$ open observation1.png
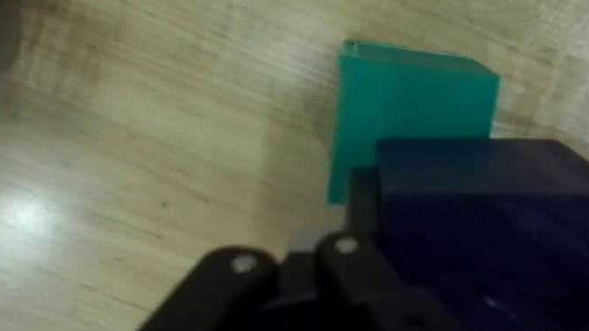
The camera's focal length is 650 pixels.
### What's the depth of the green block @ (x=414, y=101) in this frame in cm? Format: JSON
{"value_cm": 17.4}

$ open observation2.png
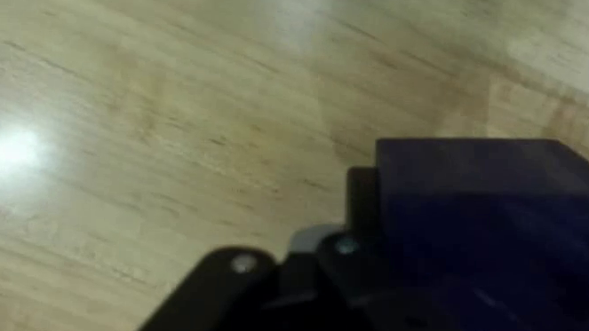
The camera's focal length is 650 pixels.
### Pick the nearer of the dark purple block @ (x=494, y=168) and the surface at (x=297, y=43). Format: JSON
{"value": "dark purple block @ (x=494, y=168)"}

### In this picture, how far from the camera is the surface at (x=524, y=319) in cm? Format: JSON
{"value_cm": 12.7}

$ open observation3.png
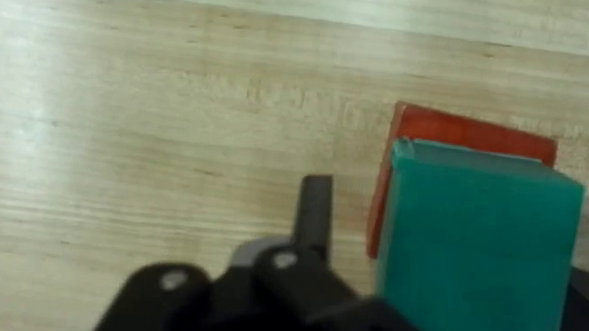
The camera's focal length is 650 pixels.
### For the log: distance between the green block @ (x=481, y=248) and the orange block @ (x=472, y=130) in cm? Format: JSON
{"value_cm": 4.8}

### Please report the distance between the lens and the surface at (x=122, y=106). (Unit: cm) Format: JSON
{"value_cm": 26.4}

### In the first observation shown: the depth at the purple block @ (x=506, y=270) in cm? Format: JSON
{"value_cm": 12.8}

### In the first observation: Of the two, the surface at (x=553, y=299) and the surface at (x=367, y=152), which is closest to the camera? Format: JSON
{"value": "surface at (x=553, y=299)"}

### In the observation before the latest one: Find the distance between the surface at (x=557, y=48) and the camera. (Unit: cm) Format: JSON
{"value_cm": 20.7}

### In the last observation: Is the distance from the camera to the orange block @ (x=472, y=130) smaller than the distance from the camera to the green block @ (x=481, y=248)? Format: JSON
{"value": false}

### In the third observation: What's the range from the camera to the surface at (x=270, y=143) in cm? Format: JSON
{"value_cm": 25.7}

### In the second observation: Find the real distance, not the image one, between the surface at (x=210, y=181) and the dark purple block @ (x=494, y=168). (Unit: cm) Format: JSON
{"value_cm": 11.8}

